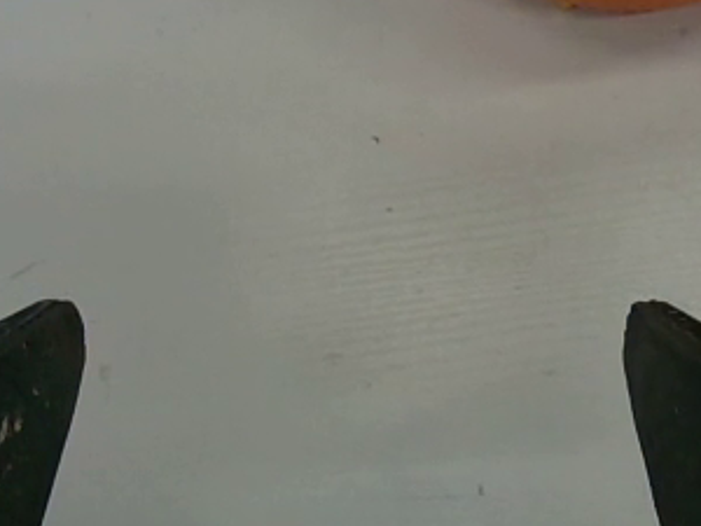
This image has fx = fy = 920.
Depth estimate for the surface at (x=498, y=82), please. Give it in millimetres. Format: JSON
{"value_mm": 298}
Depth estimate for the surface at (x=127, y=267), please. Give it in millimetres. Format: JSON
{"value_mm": 318}
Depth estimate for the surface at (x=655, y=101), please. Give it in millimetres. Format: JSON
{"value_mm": 286}
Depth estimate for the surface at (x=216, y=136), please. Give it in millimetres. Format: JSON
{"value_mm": 317}
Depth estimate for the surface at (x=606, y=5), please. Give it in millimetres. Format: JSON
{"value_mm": 269}
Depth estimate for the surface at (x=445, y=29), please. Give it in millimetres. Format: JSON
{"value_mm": 305}
